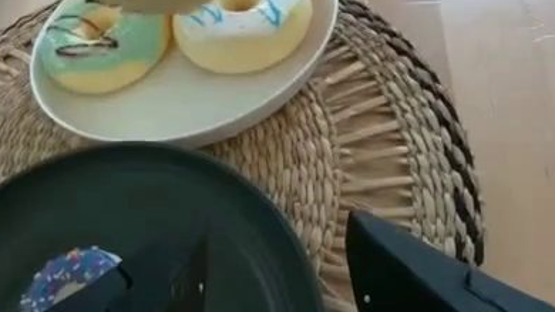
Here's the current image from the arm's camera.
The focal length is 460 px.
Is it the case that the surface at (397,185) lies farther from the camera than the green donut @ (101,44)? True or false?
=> False.
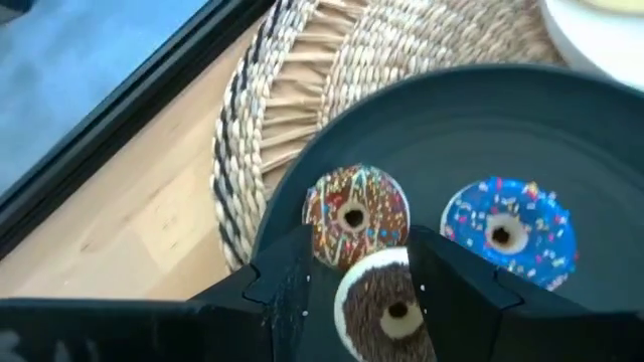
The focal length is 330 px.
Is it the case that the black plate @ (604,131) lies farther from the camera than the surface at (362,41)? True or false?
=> False.
